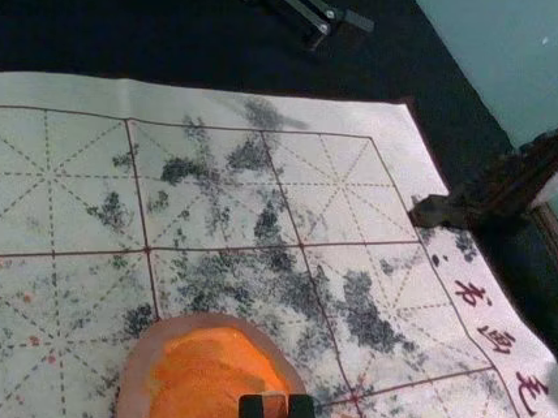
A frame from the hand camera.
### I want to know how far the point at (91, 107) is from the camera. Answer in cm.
32.9 centimetres

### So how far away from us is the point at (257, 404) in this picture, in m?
0.147 metres

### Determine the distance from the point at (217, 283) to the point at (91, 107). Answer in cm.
14.4 centimetres

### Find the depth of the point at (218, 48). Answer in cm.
41.7 centimetres

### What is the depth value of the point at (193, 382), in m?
0.233 metres

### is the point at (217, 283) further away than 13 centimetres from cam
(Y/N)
Y

